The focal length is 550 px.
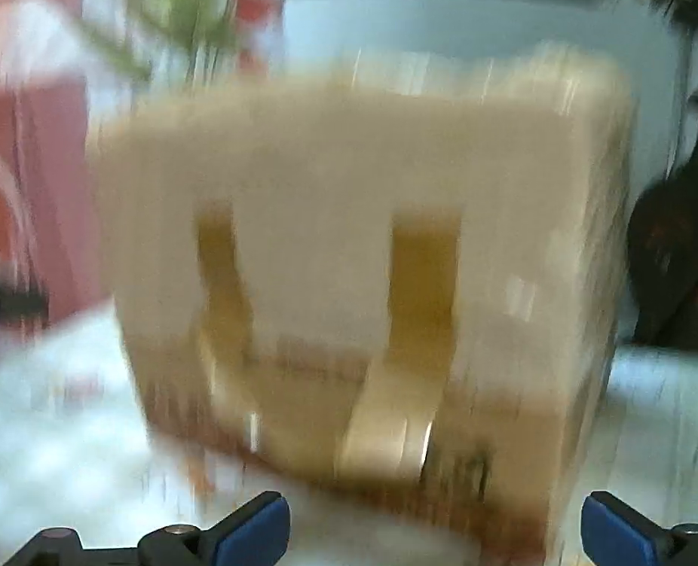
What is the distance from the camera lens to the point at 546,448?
0.22 metres

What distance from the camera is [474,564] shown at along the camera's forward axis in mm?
247

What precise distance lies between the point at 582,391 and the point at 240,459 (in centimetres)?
21.0

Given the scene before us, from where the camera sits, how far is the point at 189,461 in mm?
357

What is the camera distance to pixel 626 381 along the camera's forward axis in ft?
1.31

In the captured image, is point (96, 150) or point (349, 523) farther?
point (96, 150)

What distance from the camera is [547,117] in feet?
0.59

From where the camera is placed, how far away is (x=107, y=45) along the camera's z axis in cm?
67.5

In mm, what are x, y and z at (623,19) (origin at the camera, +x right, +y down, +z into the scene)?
(743, -787, 1352)

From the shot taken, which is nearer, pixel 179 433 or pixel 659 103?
pixel 179 433

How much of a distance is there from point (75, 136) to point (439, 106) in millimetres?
629

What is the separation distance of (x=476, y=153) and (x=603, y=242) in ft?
0.24

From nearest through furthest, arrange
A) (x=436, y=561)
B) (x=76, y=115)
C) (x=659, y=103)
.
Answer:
(x=436, y=561) → (x=76, y=115) → (x=659, y=103)

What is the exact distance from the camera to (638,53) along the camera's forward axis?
138.2 cm

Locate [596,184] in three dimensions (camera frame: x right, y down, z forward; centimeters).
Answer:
(8.8, -3.8, 18.9)

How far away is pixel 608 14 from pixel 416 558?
157.1 cm

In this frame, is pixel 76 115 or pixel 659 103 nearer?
pixel 76 115

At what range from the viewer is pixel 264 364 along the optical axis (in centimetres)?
28.8

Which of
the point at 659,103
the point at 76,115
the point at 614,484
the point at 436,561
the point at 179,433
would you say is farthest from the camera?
the point at 659,103

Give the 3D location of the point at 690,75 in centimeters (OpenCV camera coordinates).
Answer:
(100.3, -68.0, 141.6)

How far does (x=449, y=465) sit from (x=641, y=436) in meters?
0.17

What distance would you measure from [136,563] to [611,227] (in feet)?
0.76

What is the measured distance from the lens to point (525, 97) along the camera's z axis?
182 millimetres
